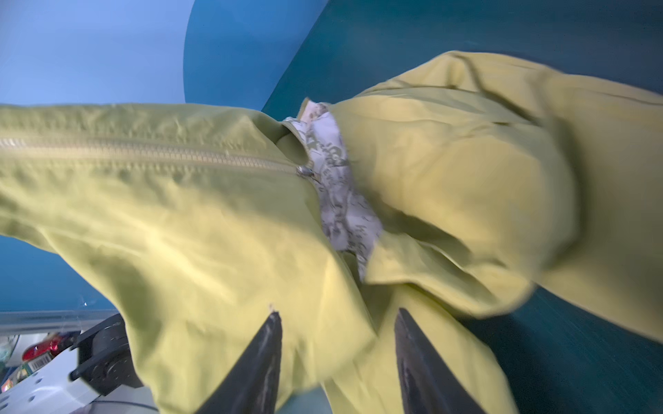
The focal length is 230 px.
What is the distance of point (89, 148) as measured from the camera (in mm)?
120

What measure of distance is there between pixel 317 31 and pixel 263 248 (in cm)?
55.1

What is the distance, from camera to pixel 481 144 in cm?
19.2

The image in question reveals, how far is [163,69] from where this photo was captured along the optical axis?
47.9 centimetres

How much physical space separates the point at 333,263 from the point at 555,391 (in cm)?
19.2

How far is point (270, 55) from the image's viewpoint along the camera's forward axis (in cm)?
56.4

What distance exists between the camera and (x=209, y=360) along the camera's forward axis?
0.605ft

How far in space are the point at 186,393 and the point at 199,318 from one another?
0.059 meters

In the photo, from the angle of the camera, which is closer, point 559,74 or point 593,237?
point 593,237

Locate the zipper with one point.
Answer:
(150, 154)

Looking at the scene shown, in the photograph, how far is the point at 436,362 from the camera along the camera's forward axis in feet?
0.216

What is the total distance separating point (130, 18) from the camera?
42.1 cm

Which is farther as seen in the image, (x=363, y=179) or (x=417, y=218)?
(x=363, y=179)

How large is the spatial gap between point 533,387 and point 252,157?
27.0 centimetres

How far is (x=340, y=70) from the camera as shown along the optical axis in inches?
17.59

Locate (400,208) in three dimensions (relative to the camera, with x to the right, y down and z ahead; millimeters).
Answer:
(69, 16, 241)

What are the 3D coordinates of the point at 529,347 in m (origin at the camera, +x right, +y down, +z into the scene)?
(0.160, 0.119, 0.190)
